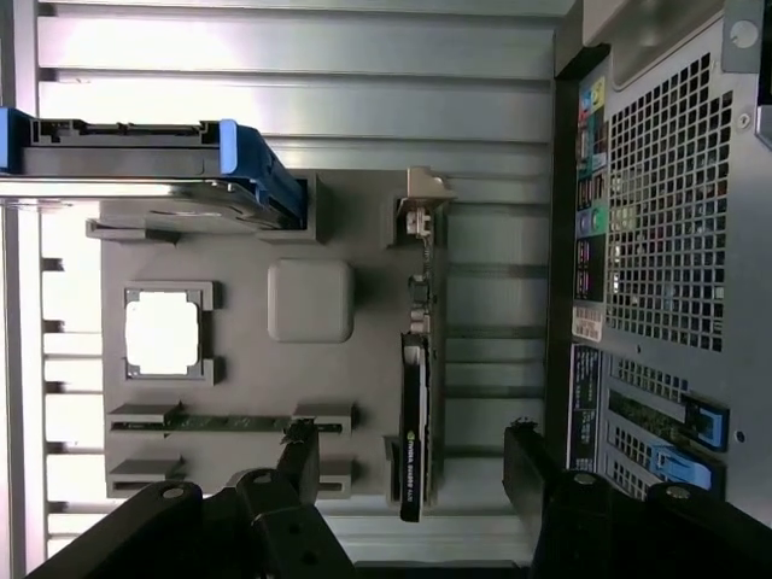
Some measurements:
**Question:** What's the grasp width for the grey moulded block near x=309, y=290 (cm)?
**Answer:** about 2.9cm

